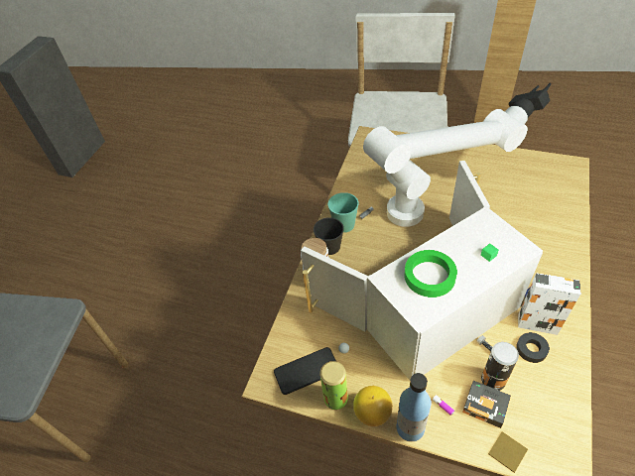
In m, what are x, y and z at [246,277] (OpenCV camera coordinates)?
(-0.334, 0.185, 2.399)

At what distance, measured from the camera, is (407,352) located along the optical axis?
42.76 inches

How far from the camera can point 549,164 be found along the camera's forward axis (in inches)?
62.02

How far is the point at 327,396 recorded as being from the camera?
3.522 ft

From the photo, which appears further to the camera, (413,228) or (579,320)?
(413,228)

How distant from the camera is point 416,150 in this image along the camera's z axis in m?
1.248

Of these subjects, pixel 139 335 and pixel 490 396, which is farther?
pixel 139 335

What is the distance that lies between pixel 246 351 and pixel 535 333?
1279mm

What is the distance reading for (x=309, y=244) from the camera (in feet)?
4.133

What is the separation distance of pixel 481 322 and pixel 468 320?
7.8cm

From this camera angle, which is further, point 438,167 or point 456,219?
point 438,167

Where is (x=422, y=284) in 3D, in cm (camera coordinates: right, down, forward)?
(21.2, 9.3, 103.2)

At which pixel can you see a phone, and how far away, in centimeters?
[303,371], 118.0 centimeters

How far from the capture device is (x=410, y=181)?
132.3 centimetres

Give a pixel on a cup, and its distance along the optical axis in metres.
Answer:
[344, 206], 1.463 metres

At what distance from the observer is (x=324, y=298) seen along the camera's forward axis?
124.2 centimetres

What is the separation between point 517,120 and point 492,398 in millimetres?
717

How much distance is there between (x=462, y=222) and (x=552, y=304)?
0.263m

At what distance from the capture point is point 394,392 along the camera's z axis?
1.140m
